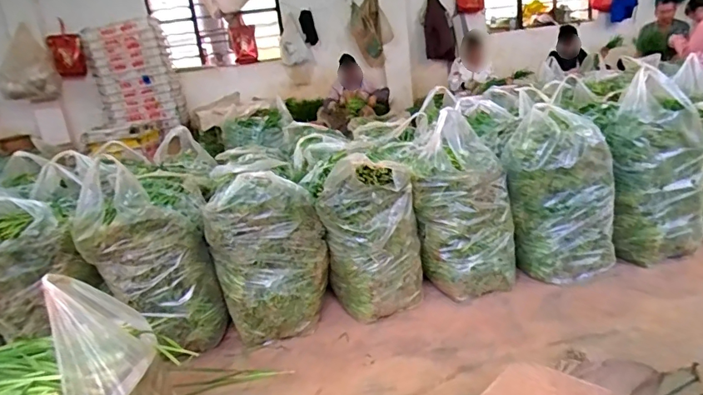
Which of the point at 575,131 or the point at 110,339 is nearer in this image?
the point at 110,339

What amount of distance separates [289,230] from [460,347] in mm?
600

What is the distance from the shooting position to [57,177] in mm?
1753

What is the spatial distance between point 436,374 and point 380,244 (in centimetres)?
39.8

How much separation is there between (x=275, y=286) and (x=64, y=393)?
2.816ft

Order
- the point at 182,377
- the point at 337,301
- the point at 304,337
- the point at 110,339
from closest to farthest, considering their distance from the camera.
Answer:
the point at 110,339 < the point at 182,377 < the point at 304,337 < the point at 337,301

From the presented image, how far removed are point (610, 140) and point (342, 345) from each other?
3.574ft

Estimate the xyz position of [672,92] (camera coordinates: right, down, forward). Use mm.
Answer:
(1032, -339, 1496)

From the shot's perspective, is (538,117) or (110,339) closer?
(110,339)

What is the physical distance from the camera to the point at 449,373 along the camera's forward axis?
1217mm

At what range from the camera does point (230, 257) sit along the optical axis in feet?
4.579

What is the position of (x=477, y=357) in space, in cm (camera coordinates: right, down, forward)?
(34.7, 43.8, 127.8)

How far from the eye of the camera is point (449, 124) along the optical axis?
1.452 metres

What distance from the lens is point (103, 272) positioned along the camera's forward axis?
1.298m

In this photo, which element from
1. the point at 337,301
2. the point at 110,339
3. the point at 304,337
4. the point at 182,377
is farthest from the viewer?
the point at 337,301

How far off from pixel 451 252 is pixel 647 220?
0.653 m

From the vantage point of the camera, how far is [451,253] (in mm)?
1485

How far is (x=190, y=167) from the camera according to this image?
2075 mm

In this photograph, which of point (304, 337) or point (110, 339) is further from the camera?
point (304, 337)

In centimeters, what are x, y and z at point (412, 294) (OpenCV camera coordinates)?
(19.7, 31.3, 149.9)

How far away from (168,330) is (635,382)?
118.6cm

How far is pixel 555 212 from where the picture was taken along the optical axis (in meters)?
1.477

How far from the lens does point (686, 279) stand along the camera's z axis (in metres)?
1.474
